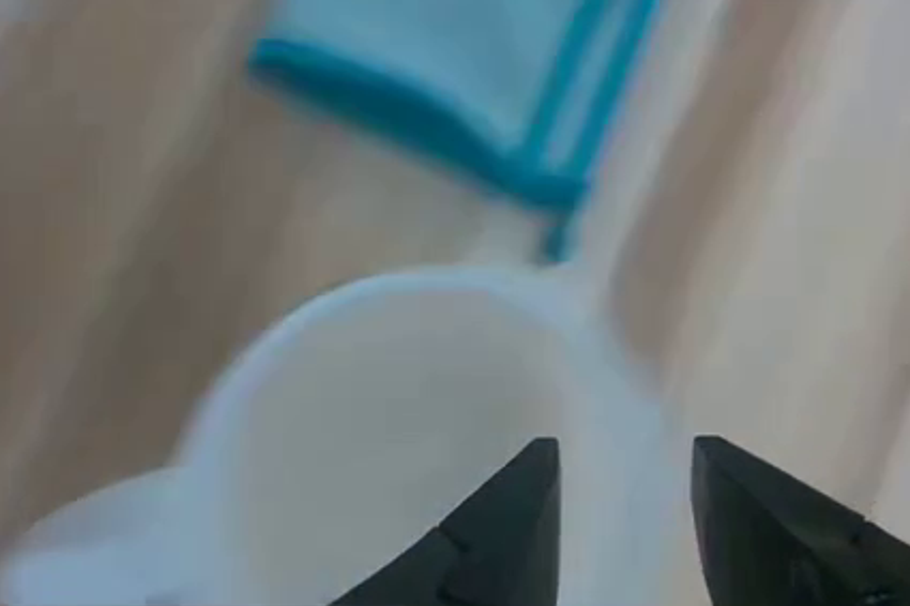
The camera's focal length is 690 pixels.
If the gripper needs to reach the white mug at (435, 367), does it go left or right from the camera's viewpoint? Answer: left
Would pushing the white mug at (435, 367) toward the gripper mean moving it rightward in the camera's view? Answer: yes
